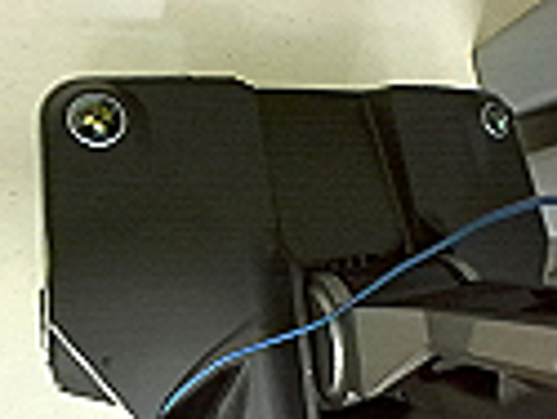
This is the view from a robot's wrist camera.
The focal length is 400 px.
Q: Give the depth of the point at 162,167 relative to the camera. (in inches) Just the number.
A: 17
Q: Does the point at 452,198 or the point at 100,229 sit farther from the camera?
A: point at 452,198
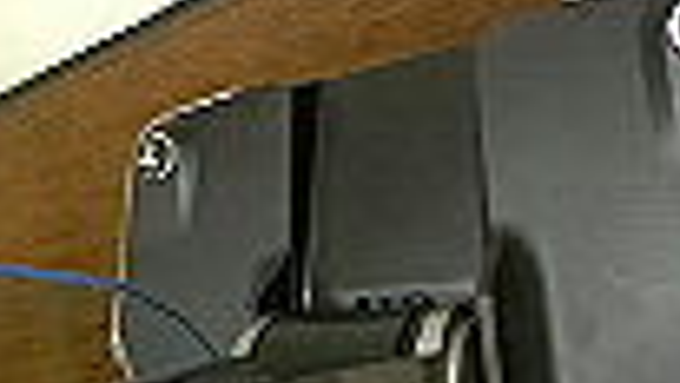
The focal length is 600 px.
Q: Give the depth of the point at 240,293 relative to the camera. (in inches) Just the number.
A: 23
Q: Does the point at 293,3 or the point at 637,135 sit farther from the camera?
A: point at 293,3
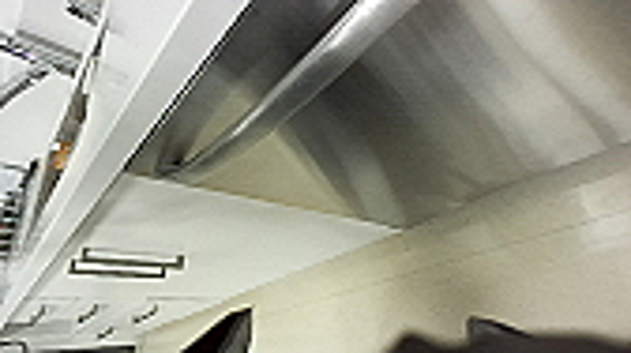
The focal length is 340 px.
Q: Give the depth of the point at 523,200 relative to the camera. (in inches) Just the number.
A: 33
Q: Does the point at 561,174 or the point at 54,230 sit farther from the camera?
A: point at 561,174
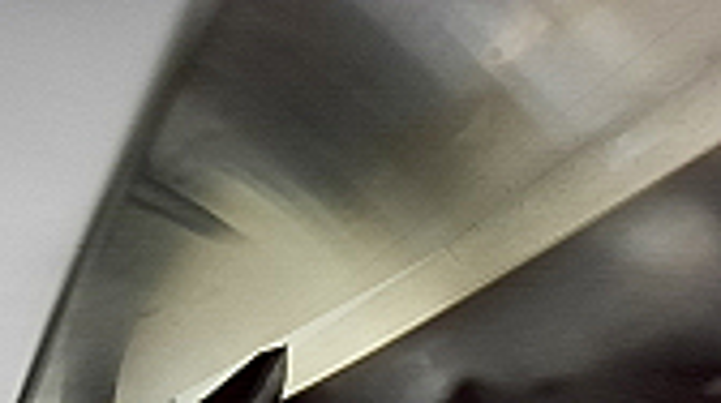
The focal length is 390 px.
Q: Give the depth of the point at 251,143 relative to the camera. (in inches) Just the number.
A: 7
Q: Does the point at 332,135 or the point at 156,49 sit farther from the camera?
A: point at 332,135
